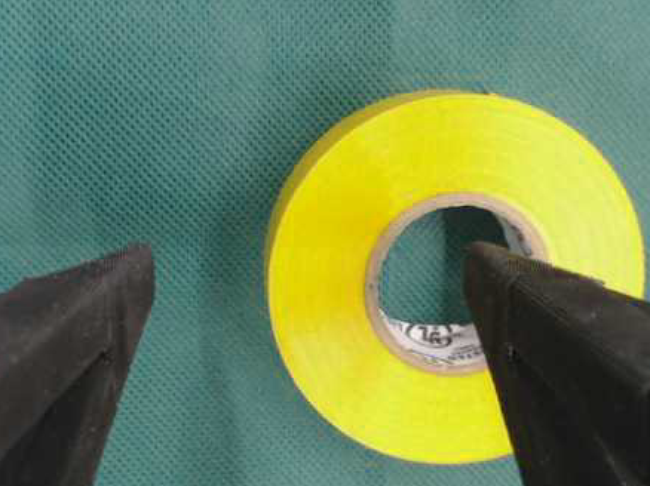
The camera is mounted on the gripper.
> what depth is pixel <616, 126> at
about 20.0 cm
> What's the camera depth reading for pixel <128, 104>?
about 18.5 cm
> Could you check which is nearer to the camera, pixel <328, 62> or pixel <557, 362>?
pixel <557, 362>
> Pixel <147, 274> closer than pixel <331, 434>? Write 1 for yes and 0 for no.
1
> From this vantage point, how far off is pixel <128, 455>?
about 19.9 cm
